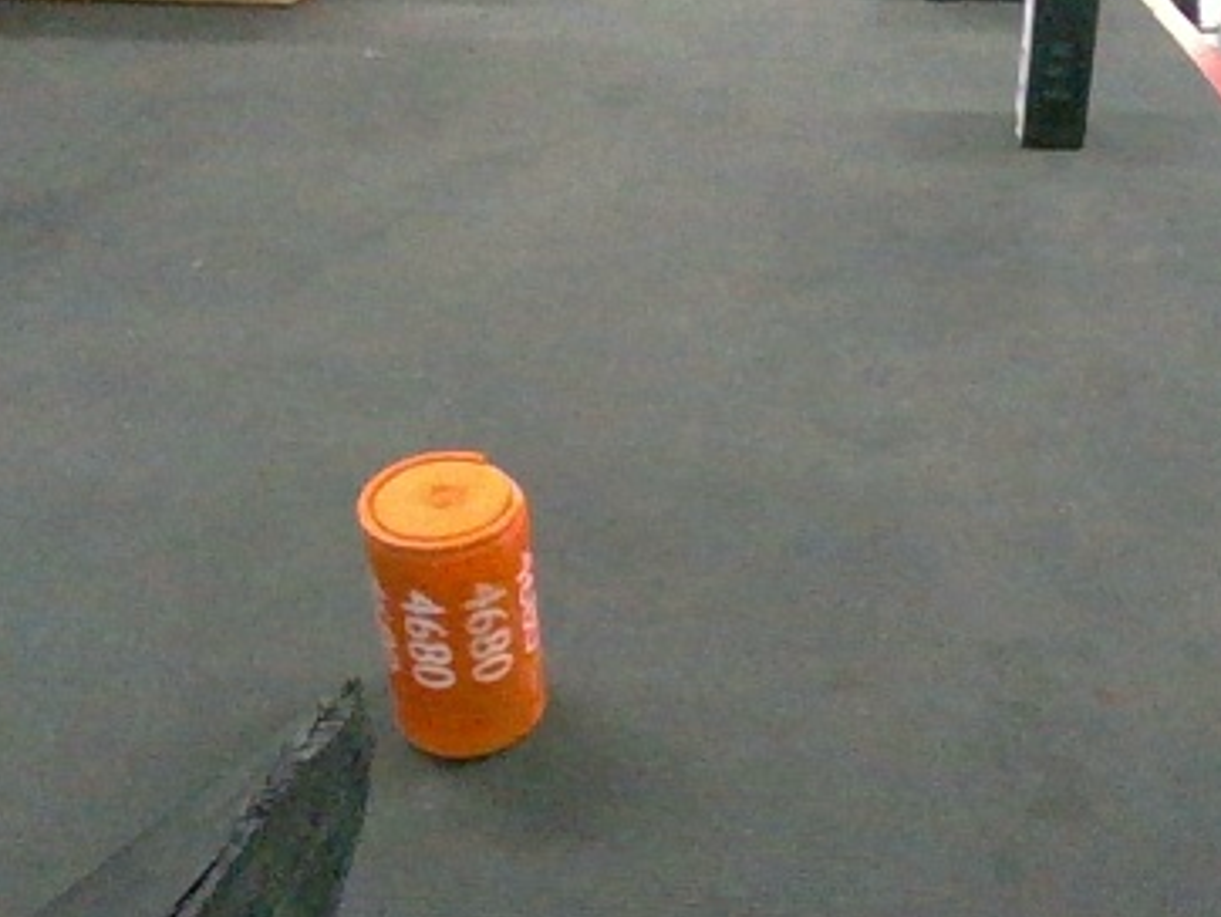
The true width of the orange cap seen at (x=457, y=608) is 4.2 cm.
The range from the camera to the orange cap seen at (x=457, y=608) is 36.7 cm.
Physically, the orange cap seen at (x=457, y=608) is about 8.9 cm in length.
